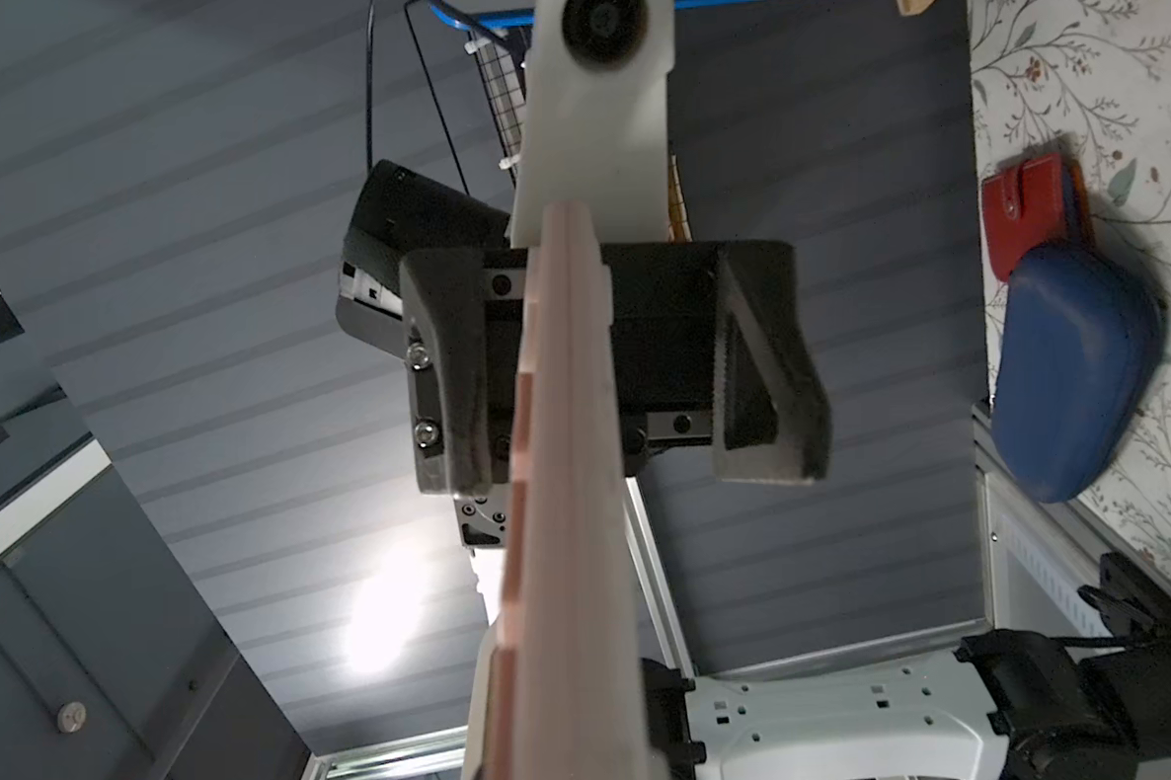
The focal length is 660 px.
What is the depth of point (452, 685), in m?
0.877
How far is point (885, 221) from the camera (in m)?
0.611
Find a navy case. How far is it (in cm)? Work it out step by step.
Location: (1082, 338)
Edge pixels: (1001, 364), (1144, 385)
Size in the image = sqrt((1144 - 1001)^2 + (385 - 364)^2) = 145 px
True size: about 9.4 cm
Depth = focal length * true size / size in the image = 660 * 9.4 / 145 = 42.8 cm
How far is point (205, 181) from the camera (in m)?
0.618
